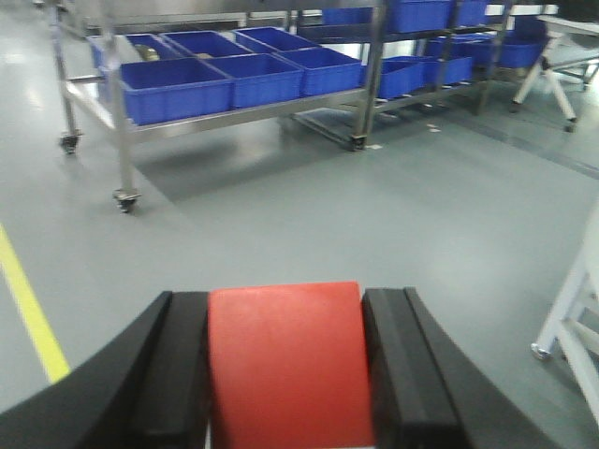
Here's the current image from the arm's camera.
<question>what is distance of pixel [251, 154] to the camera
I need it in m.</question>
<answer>2.63 m</answer>
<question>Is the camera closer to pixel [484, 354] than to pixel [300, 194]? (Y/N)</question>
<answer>Y</answer>
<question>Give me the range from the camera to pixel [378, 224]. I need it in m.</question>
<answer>2.11 m</answer>
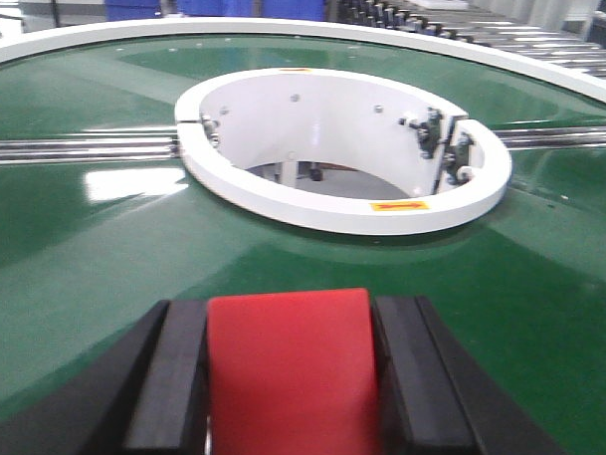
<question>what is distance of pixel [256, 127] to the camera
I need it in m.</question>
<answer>1.17 m</answer>
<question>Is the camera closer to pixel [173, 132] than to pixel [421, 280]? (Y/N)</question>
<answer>N</answer>
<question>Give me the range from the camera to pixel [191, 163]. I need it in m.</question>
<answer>0.75 m</answer>
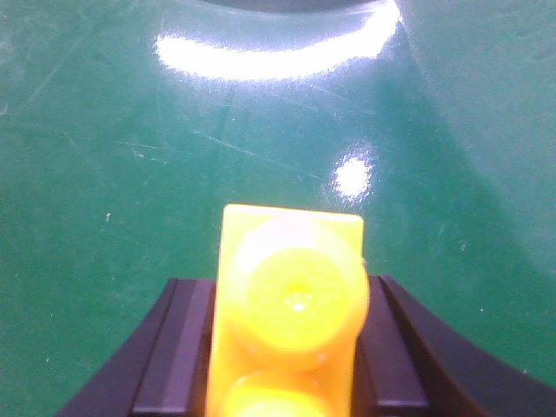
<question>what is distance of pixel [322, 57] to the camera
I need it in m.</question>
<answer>0.30 m</answer>
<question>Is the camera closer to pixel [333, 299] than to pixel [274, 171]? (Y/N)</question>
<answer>Y</answer>
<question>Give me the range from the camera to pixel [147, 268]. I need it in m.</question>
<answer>0.26 m</answer>
